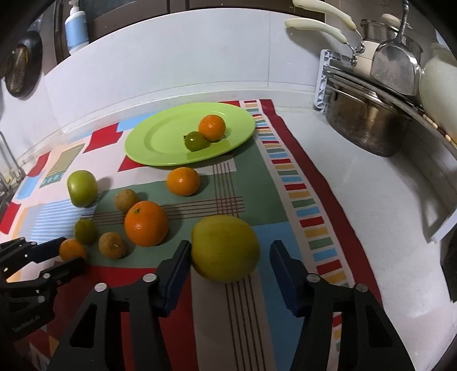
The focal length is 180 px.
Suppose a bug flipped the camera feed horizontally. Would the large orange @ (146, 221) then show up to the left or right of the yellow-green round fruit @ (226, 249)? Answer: right
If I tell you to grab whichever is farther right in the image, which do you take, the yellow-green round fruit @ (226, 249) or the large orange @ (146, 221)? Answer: the yellow-green round fruit
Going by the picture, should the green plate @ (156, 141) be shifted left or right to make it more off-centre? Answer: left
